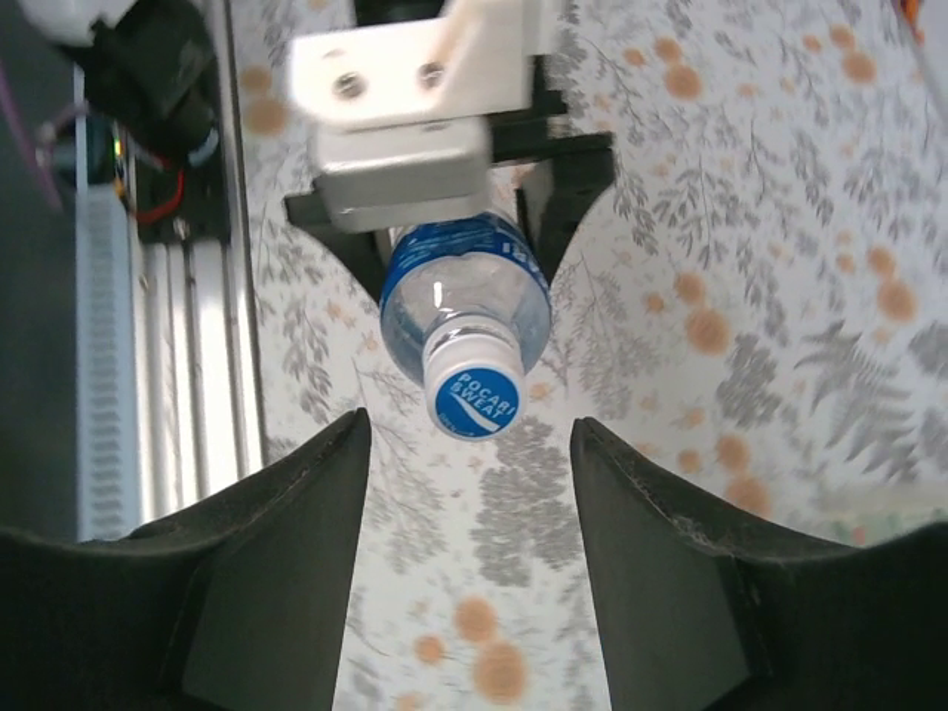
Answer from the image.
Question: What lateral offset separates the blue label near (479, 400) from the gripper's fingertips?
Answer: 0.002 metres right

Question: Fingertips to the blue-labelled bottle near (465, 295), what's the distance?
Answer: roughly 0.057 metres

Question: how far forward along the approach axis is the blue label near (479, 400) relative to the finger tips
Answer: roughly 0.016 metres

